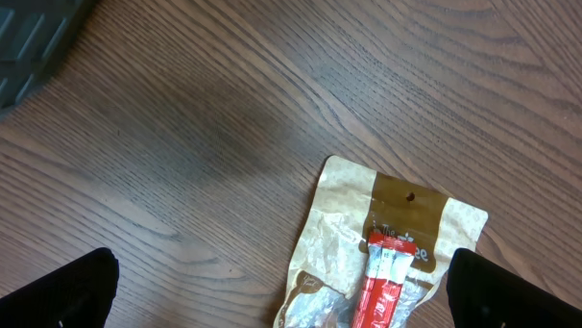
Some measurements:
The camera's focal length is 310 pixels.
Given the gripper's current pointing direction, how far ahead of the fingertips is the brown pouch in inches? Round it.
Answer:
5
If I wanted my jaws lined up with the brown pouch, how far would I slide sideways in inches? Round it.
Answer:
3 right
